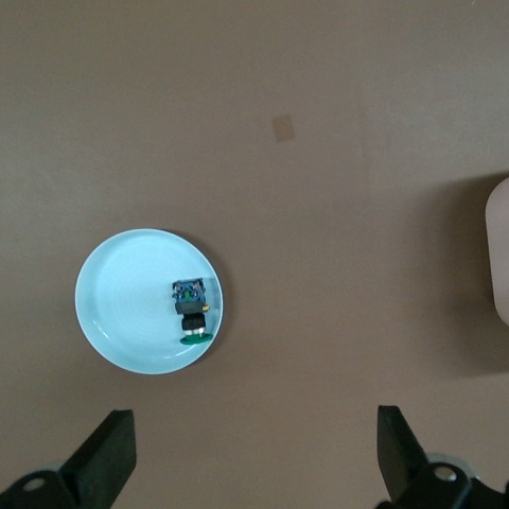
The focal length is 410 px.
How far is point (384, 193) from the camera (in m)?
0.506
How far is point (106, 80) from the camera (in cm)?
49.2
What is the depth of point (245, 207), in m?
0.510
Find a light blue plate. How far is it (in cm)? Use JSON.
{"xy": [128, 318], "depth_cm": 52.8}
